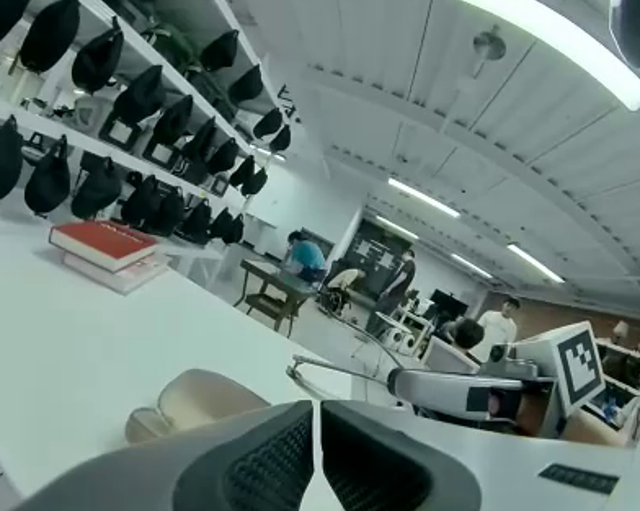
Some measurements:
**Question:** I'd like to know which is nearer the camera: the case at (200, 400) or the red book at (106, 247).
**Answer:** case

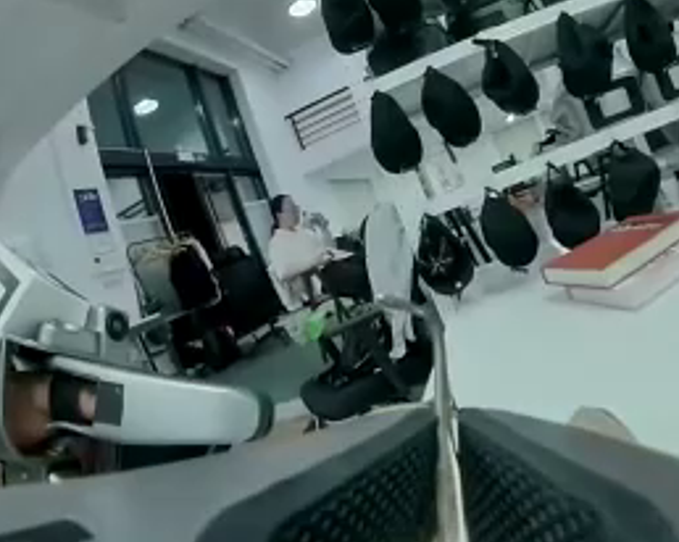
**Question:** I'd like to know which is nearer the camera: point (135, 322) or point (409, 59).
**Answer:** point (409, 59)

